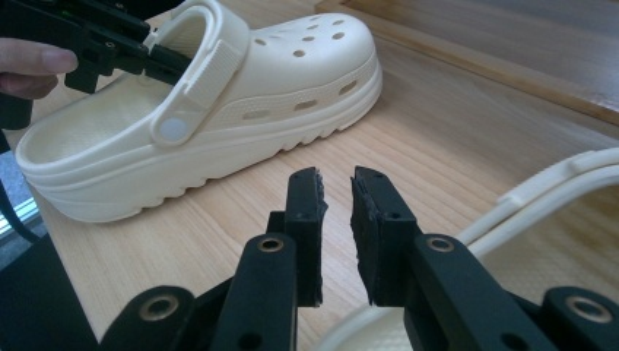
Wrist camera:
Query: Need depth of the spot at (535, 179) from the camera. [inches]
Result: 4.5 in
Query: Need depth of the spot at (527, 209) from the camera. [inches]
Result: 4.4 in
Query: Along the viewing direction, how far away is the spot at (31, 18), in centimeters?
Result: 17.1 cm
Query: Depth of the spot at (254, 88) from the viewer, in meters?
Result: 0.205 m
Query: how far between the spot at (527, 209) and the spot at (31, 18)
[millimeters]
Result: 255 mm
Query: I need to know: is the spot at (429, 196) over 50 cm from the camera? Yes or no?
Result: No
